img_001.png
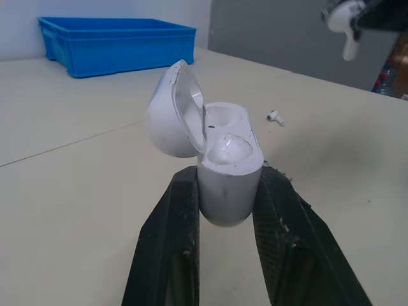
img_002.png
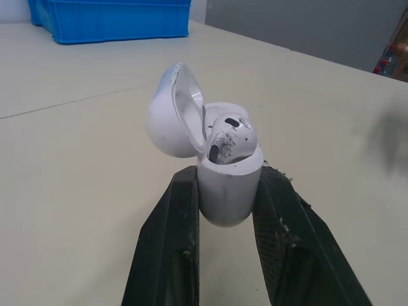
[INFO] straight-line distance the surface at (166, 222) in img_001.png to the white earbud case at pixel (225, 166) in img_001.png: 0.9 inches
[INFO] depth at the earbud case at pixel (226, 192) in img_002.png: 2.9 inches
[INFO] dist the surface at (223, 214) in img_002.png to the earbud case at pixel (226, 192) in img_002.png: 0.4 inches
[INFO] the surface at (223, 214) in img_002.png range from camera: 3.1 inches
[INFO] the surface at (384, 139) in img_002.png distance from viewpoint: 12.3 inches
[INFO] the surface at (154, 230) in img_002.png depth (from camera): 2.5 inches
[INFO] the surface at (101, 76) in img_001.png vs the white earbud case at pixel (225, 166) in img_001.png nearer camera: the white earbud case at pixel (225, 166) in img_001.png
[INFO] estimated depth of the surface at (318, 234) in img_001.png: 2.5 inches
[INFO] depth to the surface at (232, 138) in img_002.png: 2.8 inches
